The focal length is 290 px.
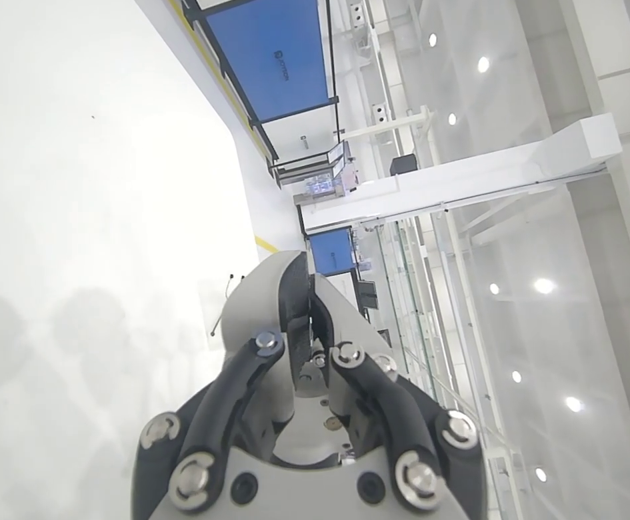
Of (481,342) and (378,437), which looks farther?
(481,342)

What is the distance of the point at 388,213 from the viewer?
3430 mm

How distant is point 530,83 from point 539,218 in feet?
4.954

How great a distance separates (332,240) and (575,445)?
11.656ft

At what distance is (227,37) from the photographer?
5.981 ft

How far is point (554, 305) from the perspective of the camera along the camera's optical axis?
3.471 meters

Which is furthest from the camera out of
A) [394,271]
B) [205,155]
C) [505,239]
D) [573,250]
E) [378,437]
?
[394,271]

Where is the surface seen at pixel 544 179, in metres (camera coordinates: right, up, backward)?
(2.329, 0.817, -3.115)

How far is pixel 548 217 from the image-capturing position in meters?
3.457

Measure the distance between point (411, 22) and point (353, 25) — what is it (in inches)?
36.96

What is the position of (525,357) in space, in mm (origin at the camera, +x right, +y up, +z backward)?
(2679, -1250, -3865)

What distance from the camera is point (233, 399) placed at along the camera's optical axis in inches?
2.92

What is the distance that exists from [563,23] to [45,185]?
4.657m

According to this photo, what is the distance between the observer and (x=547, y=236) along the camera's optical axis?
347.4cm

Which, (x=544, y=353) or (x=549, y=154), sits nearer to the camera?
(x=549, y=154)

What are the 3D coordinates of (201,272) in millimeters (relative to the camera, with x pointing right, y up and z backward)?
(-155, -18, -398)

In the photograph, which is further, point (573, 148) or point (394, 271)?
point (394, 271)

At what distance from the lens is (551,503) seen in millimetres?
3710

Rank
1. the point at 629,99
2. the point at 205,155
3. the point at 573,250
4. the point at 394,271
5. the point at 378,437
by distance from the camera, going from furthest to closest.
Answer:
the point at 394,271 → the point at 573,250 → the point at 629,99 → the point at 205,155 → the point at 378,437

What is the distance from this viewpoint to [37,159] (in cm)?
19.5

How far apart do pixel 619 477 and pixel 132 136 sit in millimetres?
4771

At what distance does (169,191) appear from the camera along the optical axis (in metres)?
0.356
